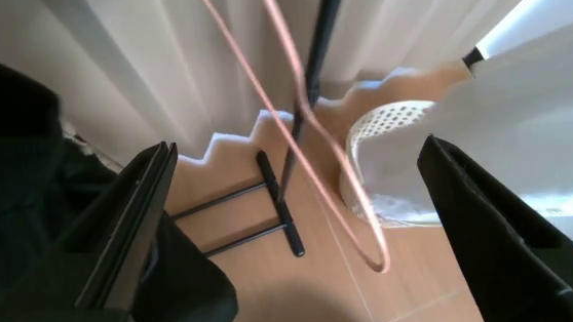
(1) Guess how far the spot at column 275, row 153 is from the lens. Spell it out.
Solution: Four feet
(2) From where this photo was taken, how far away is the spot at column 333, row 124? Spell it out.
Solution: Four feet
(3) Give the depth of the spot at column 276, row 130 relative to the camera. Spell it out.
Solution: Four feet
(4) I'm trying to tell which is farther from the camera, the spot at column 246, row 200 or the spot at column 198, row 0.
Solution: The spot at column 246, row 200
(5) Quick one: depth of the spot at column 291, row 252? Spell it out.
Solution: Four feet
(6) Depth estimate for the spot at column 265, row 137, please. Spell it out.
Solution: Four feet
